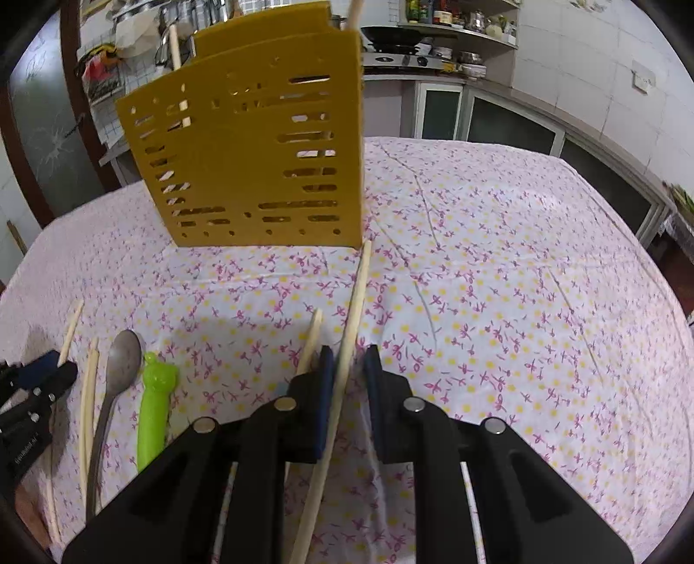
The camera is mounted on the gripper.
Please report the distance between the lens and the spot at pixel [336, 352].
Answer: About 13cm.
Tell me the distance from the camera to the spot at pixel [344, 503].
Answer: About 8cm.
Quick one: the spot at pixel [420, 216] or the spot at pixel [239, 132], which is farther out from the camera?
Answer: The spot at pixel [420, 216].
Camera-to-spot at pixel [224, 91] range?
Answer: About 10cm.
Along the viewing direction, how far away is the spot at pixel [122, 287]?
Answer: About 16cm.
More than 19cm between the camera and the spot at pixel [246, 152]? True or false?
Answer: False.
